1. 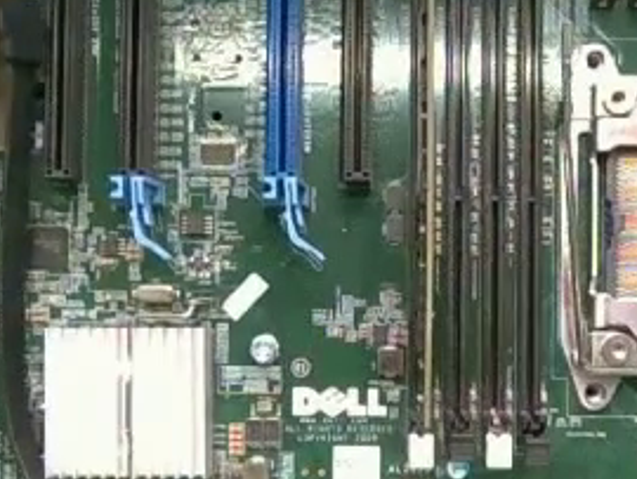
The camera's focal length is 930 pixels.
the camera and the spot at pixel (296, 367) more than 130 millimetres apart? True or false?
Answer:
True
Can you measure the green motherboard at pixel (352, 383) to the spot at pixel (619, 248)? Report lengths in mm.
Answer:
Around 84 millimetres
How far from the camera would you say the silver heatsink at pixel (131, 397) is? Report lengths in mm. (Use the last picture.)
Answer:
Around 255 millimetres
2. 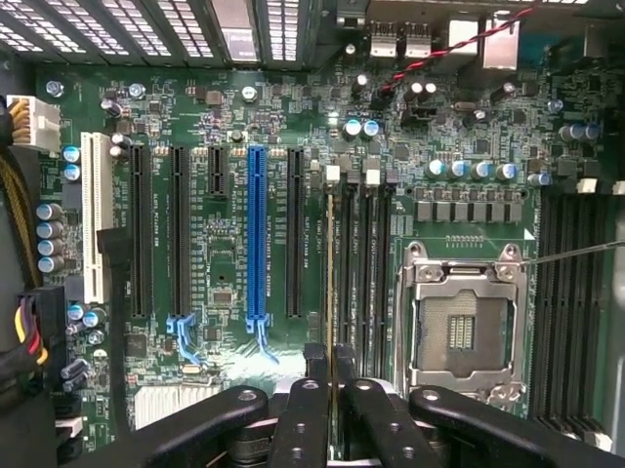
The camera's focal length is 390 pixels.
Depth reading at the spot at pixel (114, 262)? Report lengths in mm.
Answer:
Around 187 millimetres
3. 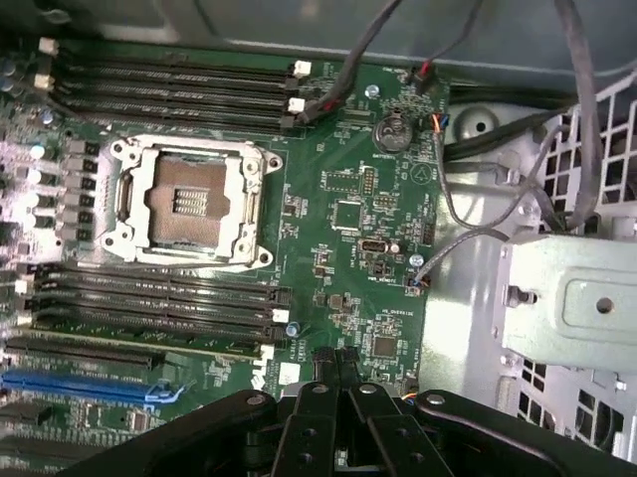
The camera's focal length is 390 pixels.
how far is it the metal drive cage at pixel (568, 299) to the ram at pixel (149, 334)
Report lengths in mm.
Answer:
Around 211 millimetres
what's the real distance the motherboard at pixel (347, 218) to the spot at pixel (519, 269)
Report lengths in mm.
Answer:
Around 104 millimetres
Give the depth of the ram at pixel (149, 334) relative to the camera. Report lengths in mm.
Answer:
Around 228 millimetres
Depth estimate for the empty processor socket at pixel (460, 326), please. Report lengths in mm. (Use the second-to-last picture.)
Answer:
Around 219 millimetres
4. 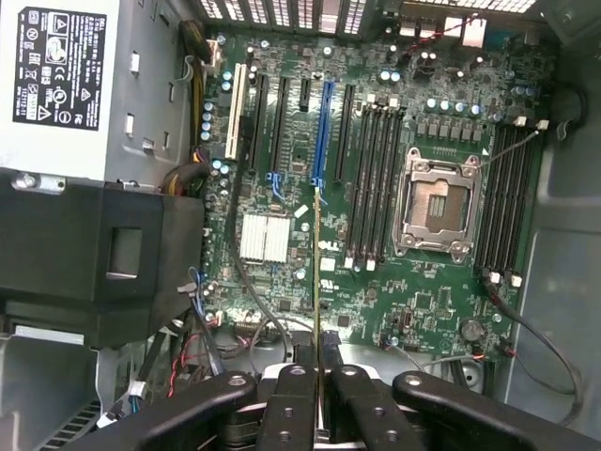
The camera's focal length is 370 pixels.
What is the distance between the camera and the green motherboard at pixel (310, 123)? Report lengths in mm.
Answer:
Around 350 millimetres
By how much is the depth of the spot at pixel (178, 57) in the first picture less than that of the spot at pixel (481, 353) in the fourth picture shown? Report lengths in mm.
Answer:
81 millimetres
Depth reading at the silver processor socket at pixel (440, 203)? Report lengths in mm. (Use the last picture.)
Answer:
Around 350 millimetres
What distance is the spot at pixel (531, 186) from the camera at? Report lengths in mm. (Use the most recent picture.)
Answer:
Around 346 millimetres
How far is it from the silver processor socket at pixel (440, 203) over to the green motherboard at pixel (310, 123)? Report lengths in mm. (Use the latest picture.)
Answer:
Around 145 millimetres
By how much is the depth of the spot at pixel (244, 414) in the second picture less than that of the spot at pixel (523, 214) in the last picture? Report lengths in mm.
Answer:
254 millimetres
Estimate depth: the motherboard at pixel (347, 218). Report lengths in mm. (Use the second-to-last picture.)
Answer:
Around 229 millimetres
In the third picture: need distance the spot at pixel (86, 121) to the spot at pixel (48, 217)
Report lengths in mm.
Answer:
Around 63 millimetres
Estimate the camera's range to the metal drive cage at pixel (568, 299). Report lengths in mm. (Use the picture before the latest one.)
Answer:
Around 145 millimetres
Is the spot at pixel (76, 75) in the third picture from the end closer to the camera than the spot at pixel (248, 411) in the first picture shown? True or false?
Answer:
True
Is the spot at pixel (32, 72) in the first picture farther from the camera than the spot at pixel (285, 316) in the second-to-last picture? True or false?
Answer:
True
